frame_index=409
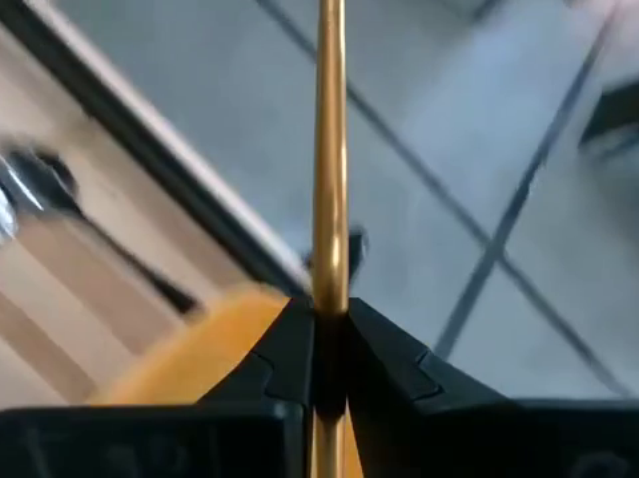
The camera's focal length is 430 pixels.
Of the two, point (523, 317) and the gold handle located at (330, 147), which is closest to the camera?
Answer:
the gold handle located at (330, 147)
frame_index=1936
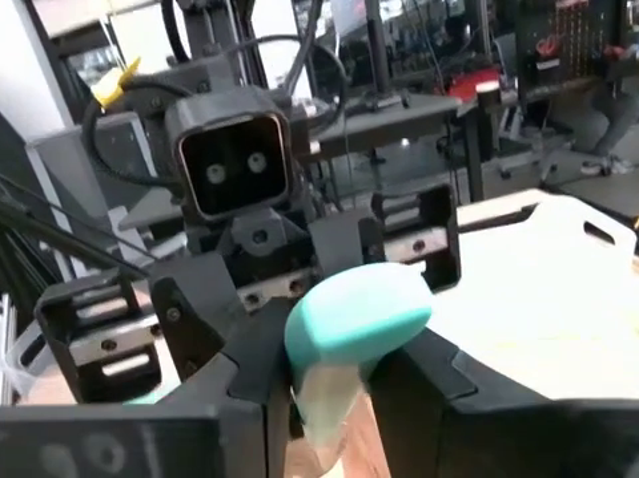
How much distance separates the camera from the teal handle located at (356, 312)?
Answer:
around 0.07 m
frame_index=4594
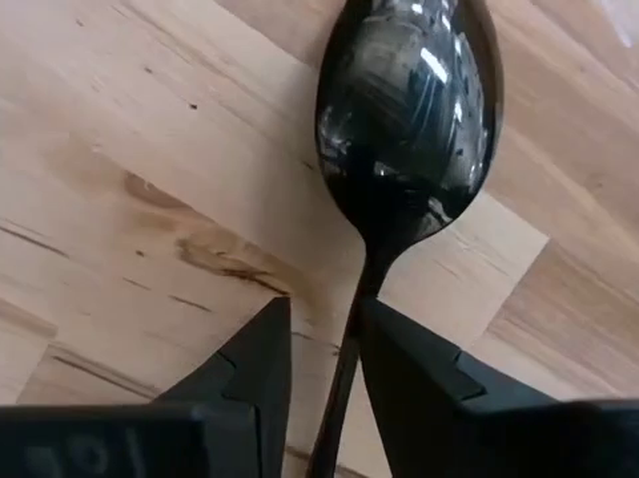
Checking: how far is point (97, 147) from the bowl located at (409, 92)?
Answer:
around 0.07 m
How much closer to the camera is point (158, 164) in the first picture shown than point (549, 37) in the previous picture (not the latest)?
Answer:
1.58 m
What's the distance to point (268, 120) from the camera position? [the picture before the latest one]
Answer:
around 0.18 m
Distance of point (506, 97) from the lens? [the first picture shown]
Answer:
around 2.45 m
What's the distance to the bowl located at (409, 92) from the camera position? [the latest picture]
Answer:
around 0.08 m
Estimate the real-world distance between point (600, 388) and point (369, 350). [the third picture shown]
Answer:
around 0.08 m
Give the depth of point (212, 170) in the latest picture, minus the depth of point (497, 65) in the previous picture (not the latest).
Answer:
-2.16 m
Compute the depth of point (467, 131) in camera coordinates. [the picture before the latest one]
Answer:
around 2.44 m
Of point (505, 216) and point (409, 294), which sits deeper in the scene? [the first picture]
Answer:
point (505, 216)
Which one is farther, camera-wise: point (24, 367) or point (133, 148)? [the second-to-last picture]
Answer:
point (133, 148)
